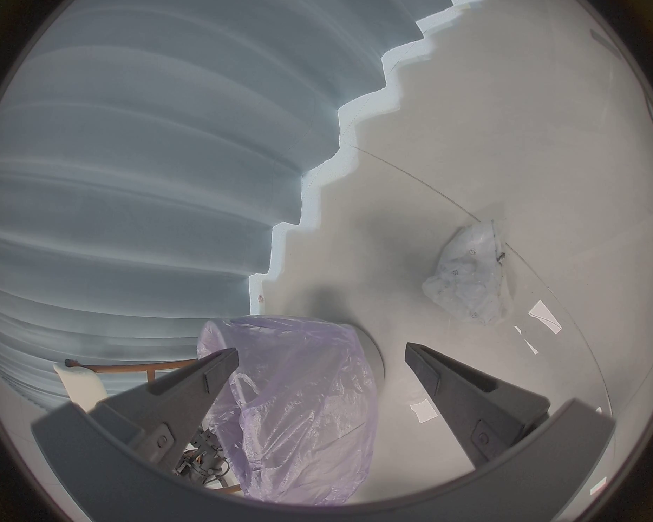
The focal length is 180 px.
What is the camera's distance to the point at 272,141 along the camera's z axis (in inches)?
13.59

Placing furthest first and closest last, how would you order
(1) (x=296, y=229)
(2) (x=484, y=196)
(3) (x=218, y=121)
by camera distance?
(1) (x=296, y=229) → (3) (x=218, y=121) → (2) (x=484, y=196)

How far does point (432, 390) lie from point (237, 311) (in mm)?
624

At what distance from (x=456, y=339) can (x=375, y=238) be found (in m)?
0.212

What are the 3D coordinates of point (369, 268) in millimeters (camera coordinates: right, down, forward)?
(79, 13, 328)

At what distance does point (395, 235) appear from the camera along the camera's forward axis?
0.300 m

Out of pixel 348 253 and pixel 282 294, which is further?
pixel 282 294

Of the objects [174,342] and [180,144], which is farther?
[174,342]

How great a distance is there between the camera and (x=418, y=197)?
0.277 meters

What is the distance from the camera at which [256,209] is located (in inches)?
14.68

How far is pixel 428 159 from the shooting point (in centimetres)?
26.5

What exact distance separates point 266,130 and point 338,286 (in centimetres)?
35.5

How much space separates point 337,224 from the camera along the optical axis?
39.0cm

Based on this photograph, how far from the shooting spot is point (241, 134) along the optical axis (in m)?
0.309

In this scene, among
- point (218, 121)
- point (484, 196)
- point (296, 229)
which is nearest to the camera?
point (484, 196)

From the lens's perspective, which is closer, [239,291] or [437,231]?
[437,231]

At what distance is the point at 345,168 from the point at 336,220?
0.413 ft

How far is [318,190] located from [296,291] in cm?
26.4

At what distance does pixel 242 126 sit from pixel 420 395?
583 millimetres

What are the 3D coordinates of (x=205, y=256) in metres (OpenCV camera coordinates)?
(-0.304, -0.013, 0.408)

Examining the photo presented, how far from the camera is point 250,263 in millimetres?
495

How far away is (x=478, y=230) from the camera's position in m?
0.178

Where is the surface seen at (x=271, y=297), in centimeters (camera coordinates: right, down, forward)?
(-17.1, 11.3, 55.0)
